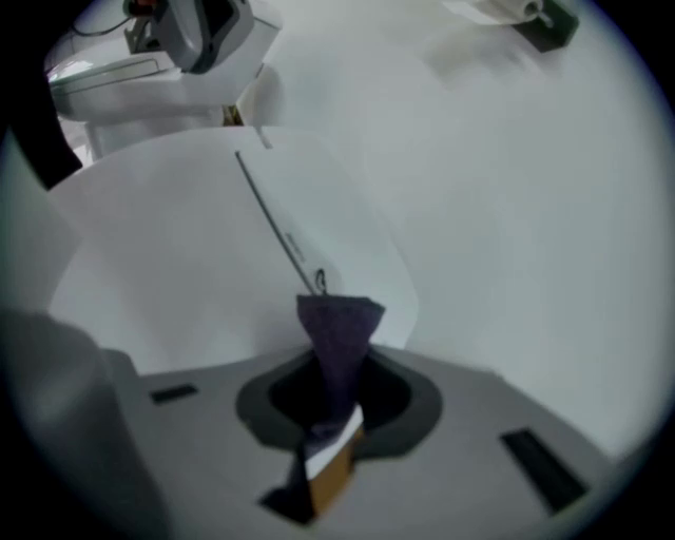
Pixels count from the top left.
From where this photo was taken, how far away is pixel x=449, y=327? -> about 38.3 centimetres
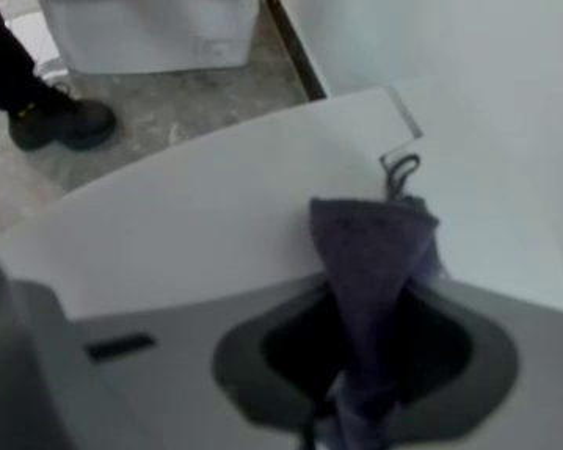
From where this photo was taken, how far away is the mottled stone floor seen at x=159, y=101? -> about 58.1 centimetres
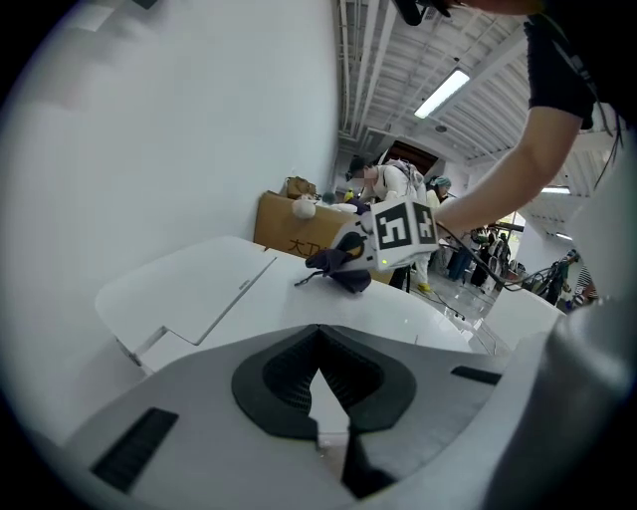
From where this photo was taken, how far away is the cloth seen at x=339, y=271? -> about 29.1 centimetres
